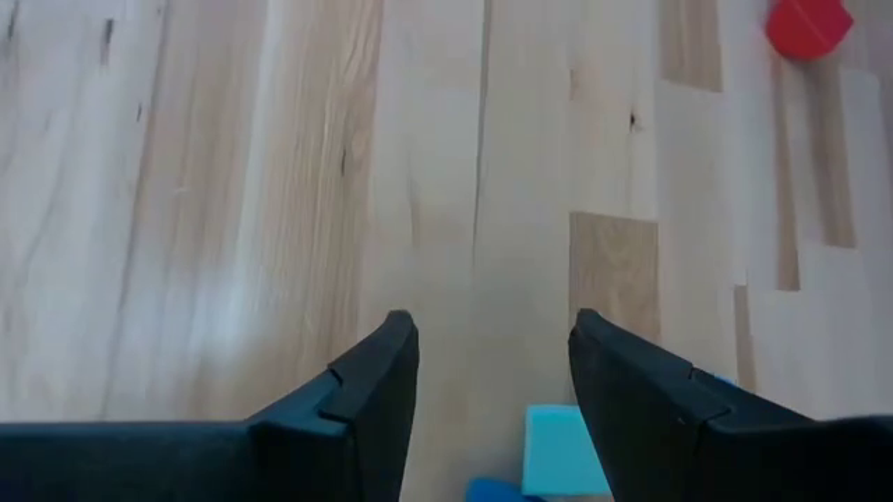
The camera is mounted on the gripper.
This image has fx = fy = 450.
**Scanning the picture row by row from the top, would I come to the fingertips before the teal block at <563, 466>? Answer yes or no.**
Yes.

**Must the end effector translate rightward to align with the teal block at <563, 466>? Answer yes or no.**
yes

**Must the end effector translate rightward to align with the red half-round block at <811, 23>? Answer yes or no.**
yes

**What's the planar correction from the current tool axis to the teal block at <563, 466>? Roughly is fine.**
In the end effector's frame, pointing the fingers straight at the teal block at <563, 466> calls for a shift of 0.03 m right and 0.07 m down.

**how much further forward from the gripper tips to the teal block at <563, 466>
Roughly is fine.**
Roughly 0.03 m ahead of the tips.

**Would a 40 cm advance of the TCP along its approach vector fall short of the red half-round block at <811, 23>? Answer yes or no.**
no

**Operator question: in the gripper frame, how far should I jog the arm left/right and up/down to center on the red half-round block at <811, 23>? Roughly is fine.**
It's 0.18 m right and 0.09 m up in the gripper's frame.

